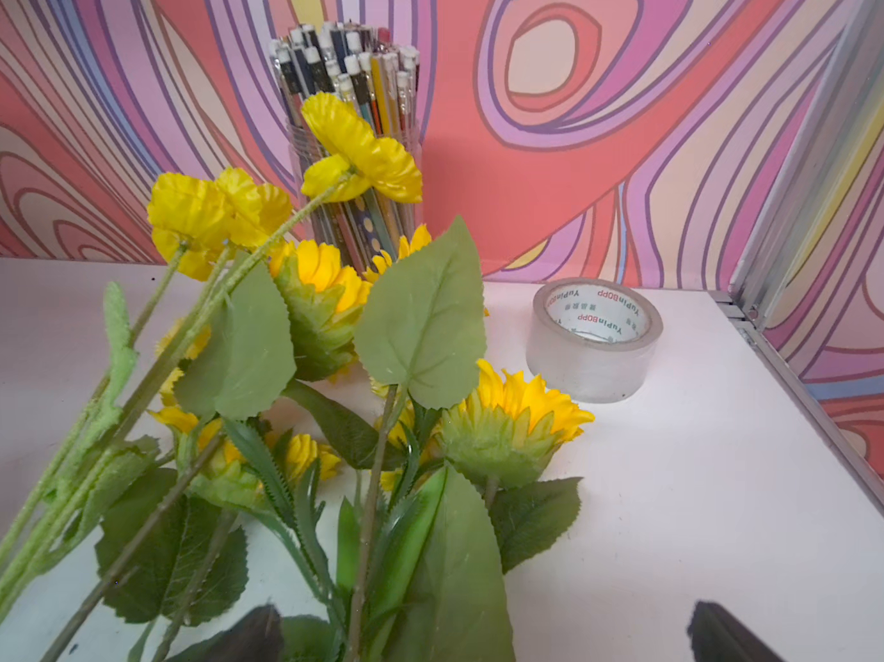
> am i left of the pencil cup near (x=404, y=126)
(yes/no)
No.
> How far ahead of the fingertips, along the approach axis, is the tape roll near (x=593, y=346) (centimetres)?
21.4 centimetres.
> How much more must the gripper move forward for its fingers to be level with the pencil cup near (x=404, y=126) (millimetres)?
243 millimetres.
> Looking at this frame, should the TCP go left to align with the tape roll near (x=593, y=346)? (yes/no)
No.
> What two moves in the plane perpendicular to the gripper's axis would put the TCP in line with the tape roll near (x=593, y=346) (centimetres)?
Right by 7.0 centimetres, down by 2.3 centimetres.
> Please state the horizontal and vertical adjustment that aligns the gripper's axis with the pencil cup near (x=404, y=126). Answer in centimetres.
Left by 5.5 centimetres, up by 10.2 centimetres.
